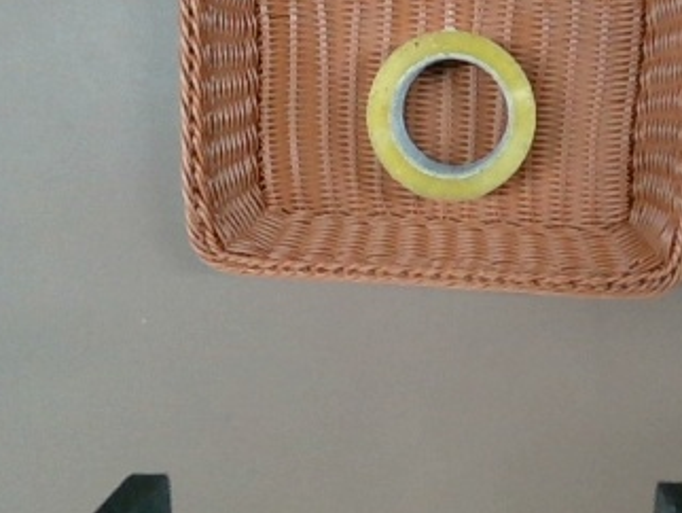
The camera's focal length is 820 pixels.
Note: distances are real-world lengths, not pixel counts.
Going straight from point (164, 325) to point (1, 348) covers 13.3 centimeters.
Along the camera's viewing axis, point (164, 325) is 65.9 centimeters out.
In this photo, of point (43, 376) and point (564, 223), the one closer to the camera is point (564, 223).
The estimated depth of point (403, 316) from the camera is 62.3 centimeters.
Point (564, 223) lies at a distance from point (43, 376) of about 42.2 centimeters.
Taking depth into account, point (350, 136) and point (403, 316) are 14.0 centimeters apart.
